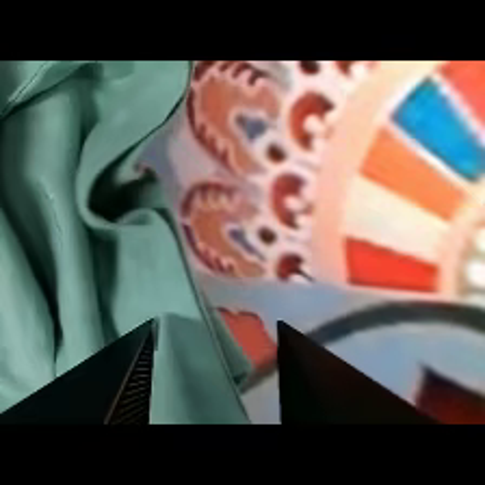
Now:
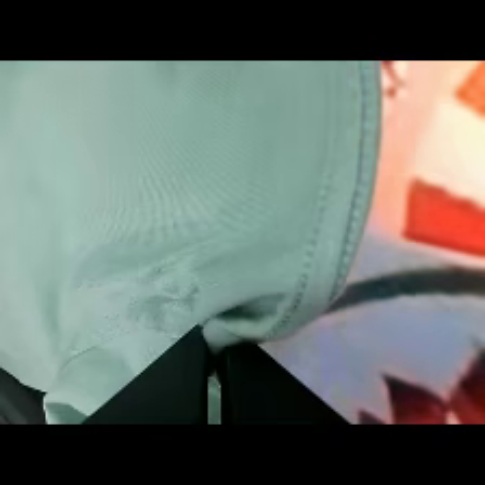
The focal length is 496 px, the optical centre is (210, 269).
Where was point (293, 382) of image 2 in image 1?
on the gripper
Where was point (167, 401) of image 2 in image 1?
on the gripper
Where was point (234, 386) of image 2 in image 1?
on the gripper
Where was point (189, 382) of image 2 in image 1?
on the gripper
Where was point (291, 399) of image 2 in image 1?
on the gripper
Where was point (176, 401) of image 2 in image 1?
on the gripper
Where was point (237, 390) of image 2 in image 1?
on the gripper
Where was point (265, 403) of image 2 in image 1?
on the gripper
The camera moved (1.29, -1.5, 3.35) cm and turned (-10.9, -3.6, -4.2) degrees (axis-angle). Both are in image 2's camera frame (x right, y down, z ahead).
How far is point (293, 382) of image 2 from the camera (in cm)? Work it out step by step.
Match in image 1: it moves with the camera, so can't triangulate
Depth ≈ 11.9 cm
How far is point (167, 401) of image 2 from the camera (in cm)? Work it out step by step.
Match in image 1: it moves with the camera, so can't triangulate
Depth ≈ 10.8 cm
